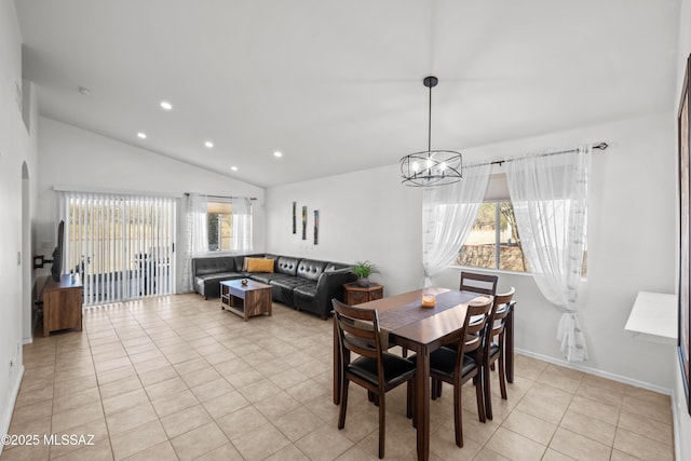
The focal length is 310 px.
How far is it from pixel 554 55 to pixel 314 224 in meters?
4.95

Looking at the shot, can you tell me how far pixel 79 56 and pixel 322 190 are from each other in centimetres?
401

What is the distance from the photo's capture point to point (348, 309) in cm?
209

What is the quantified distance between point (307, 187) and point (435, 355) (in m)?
4.95

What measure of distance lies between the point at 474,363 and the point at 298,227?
17.0ft

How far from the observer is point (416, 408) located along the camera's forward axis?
2016 millimetres

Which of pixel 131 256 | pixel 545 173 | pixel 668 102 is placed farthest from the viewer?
pixel 131 256

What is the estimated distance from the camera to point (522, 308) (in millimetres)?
3615

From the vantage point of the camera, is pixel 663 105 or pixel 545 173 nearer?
pixel 663 105

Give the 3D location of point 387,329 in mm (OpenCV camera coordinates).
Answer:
(296, 706, 2178)

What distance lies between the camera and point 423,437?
1.88m

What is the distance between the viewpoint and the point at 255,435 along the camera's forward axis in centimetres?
218

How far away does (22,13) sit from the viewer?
260 cm

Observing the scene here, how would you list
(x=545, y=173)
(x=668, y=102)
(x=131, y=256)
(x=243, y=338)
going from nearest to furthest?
(x=668, y=102) → (x=545, y=173) → (x=243, y=338) → (x=131, y=256)

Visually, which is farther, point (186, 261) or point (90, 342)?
point (186, 261)

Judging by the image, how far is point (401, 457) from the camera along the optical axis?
198cm

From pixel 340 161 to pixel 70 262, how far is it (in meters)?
5.05

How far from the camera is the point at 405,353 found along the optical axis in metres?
3.11

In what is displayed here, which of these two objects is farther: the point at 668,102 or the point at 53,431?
the point at 668,102

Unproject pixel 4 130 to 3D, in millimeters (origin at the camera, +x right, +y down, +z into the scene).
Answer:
(-2435, -718, 2189)

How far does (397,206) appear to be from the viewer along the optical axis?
16.1 feet

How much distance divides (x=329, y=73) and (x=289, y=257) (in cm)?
465

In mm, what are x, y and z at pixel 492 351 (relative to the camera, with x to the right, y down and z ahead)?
(1252, 1027, 2602)
